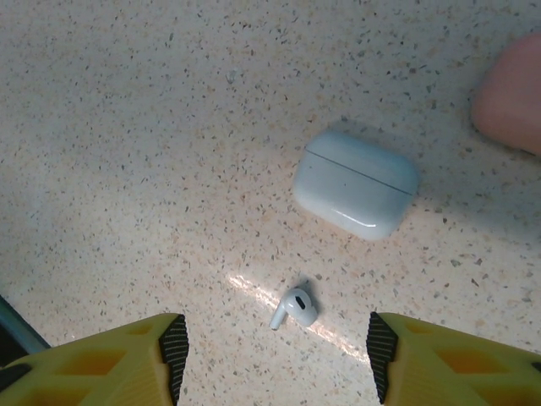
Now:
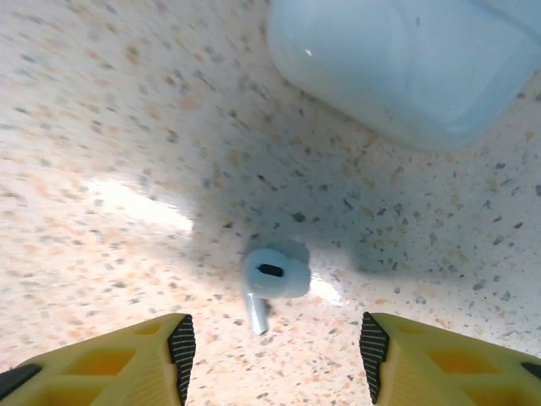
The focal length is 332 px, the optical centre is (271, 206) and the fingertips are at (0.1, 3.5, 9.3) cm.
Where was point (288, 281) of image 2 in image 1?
[304, 314]
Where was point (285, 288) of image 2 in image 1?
[301, 316]
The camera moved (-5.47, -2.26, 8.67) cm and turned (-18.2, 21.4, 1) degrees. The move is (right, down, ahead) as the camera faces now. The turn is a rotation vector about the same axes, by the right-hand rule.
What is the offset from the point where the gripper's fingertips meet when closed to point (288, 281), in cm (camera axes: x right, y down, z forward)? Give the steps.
Match in image 1: (304, 314)
Lens distortion: small
With the camera's turn undone = (304, 314) rotated by (18.2, -21.4, -1) degrees = (179, 206)
Disparity in x = 179 - 288 = -109 px
Pixels from centre = 179 - 271 = -92 px
Depth = (focal length × move right - pixels from centre × move ahead) / disparity = (332 × (-5.47) - (-92) × 8.67) / (-109) = (-1816.04 - (-797.64)) / (-109) = -1018.4 / (-109) = 9.3 cm
Right of the camera = (x - centre x) × depth / focal length = (288 - 271) × 9.3 / 332 = 0.5 cm
Down from the camera = (y - centre y) × depth / focal length = (281 - 206) × 9.3 / 332 = 2.1 cm
From the fingertips = (right, down, depth) - fingertips = (0.5, 2.1, 9.3) - (0.1, 3.5, 9.3) = (0.4, -1.4, 0.0) cm
Is that point where the fingertips would close? maybe
